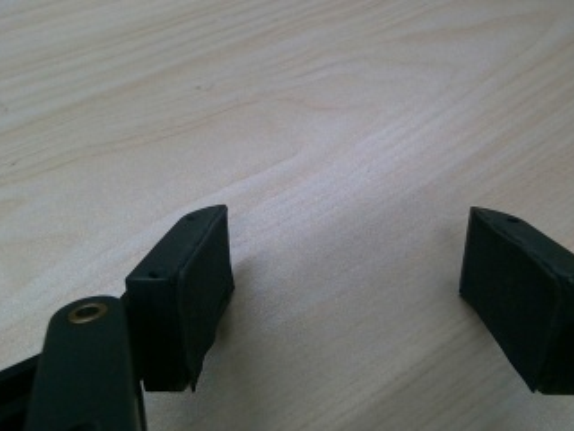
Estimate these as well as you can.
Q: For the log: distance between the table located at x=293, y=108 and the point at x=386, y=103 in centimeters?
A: 3.3 cm
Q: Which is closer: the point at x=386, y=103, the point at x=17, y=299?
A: the point at x=17, y=299
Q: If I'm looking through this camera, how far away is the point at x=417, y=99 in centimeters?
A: 13.7 cm
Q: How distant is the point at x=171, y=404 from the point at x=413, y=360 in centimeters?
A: 6.0 cm
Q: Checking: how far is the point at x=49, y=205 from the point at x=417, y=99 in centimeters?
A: 12.7 cm
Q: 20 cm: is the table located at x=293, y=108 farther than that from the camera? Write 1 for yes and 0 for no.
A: 0
